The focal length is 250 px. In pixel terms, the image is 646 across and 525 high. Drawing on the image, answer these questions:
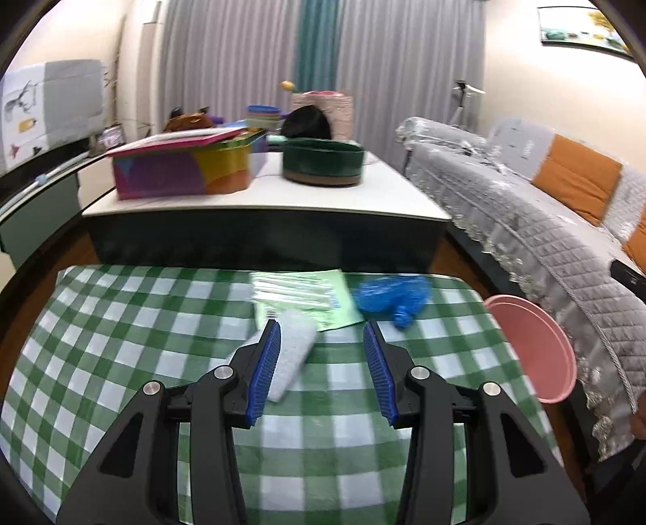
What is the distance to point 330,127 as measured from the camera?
0.655 m

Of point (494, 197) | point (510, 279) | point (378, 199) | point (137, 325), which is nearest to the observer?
point (137, 325)

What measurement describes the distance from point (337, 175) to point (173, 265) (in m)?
0.289

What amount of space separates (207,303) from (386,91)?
87.42 inches

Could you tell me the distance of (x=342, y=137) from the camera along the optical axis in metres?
0.768

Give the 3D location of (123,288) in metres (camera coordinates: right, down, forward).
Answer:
(-0.294, 0.037, 0.277)

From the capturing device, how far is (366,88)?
1.718 metres

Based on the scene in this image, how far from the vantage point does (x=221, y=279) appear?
320 mm

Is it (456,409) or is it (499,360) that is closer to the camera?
(456,409)

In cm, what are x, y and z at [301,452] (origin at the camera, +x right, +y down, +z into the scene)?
(-1.8, 15.3, 15.9)

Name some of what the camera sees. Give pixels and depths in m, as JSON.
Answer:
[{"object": "checked tablecloth", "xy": [121, 347], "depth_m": 0.204}, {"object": "white wad", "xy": [293, 355], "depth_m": 0.216}]

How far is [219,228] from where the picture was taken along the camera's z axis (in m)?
0.305

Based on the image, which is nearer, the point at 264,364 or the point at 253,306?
the point at 264,364

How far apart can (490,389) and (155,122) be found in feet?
7.186

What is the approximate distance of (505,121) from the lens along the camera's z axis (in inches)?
49.84

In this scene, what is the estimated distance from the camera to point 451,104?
5.686 ft

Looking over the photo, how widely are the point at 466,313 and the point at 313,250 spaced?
237 millimetres

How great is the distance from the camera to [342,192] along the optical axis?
0.359 m
